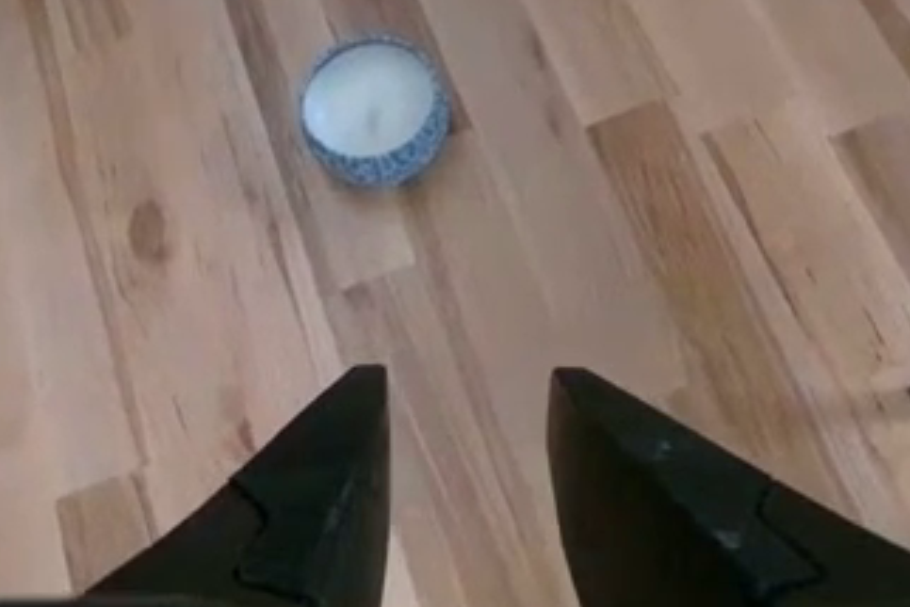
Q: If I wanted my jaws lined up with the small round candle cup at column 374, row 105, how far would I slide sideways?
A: left by 20 millimetres
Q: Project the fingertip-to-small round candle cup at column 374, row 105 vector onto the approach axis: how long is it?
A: 286 millimetres
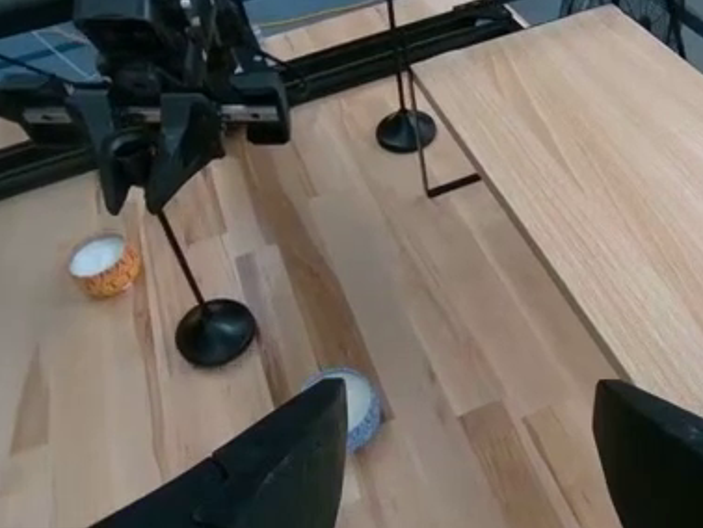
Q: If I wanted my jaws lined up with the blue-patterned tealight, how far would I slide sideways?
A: left by 60 millimetres
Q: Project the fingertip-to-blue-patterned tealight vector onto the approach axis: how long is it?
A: 311 millimetres
